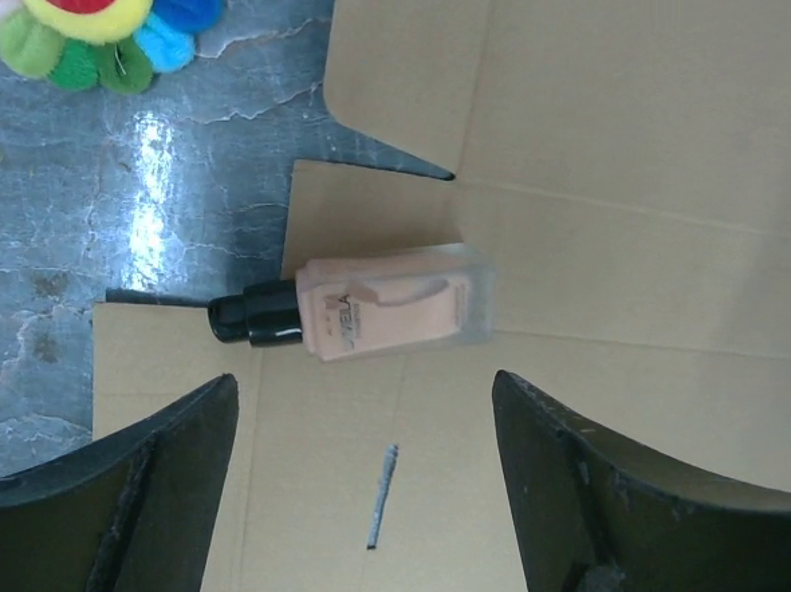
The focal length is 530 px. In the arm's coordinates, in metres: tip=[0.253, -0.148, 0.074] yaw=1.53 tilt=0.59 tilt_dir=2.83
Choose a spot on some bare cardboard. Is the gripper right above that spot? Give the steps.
Bare cardboard: pixel (610, 137)
Where the gripper would land: (346, 345)
Gap right in the image ≈ 0.112 m
Gap up in the image ≈ 0.071 m
Image right, in the arm's axes = (cos(yaw), sin(yaw)) = (cos(1.53), sin(1.53)) = (0.041, 0.999)
Image up, in the arm's axes = (-sin(yaw), cos(yaw)) = (-0.999, 0.041)
Move = gap right × image right + gap up × image up = 0.112 × (0.041, 0.999) + 0.071 × (-0.999, 0.041) = (-0.066, 0.115) m
Goal = tip + move = (0.253, -0.148) + (-0.066, 0.115) = (0.187, -0.033) m
Length of the move = √((-0.066)² + 0.115²) = 0.133 m
Lined up (within 0.02 m)? 0.133 ≥ 0.02, so no
